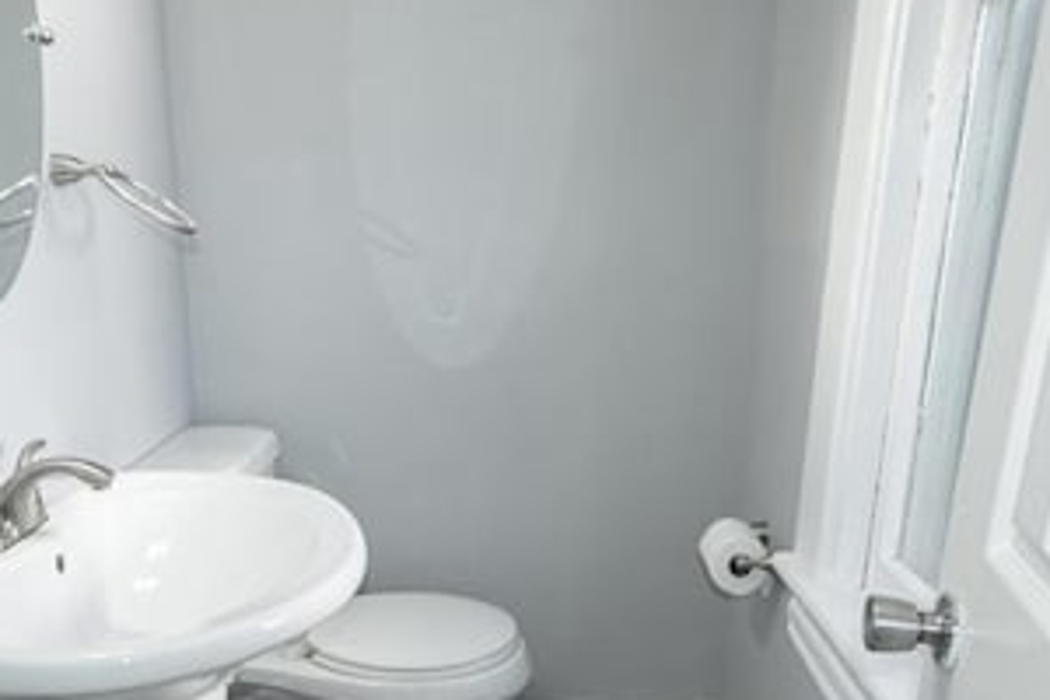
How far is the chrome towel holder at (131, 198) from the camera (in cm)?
149.6
